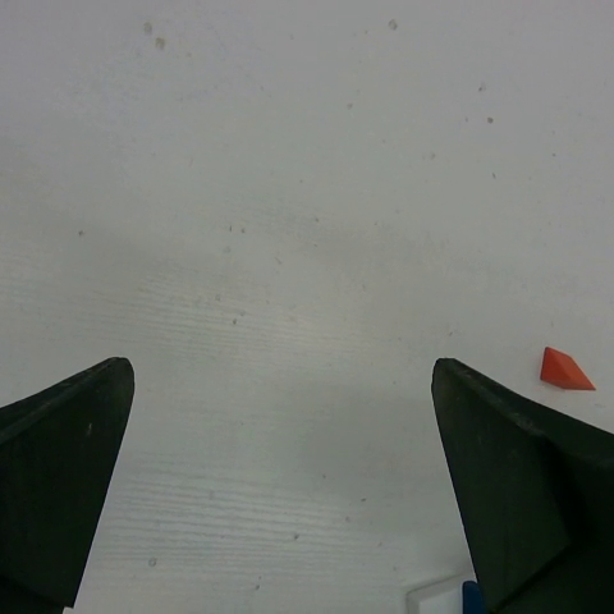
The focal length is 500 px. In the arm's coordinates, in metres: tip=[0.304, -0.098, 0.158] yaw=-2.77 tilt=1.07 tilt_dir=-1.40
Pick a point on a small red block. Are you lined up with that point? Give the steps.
Small red block: pixel (559, 370)
Where the gripper would land if lowered straight down: (193, 401)
Offset right in the picture ≈ 0.283 m
Offset up in the picture ≈ 0.025 m
Picture right, in the arm's axes = (cos(yaw), sin(yaw)) = (cos(-2.77), sin(-2.77)) = (-0.932, -0.363)
Picture up, in the arm's axes = (-sin(yaw), cos(yaw)) = (0.363, -0.932)
Move = offset right × picture right + offset up × picture up = 0.283 × (-0.932, -0.363) + 0.025 × (0.363, -0.932) = (-0.255, -0.126) m
New position = tip + move = (0.304, -0.098) + (-0.255, -0.126) = (0.049, -0.224) m
Distance to move = √((-0.255)² + (-0.126)²) = 0.284 m
Lined up (within 0.02 m)? 0.284 ≥ 0.02, so no
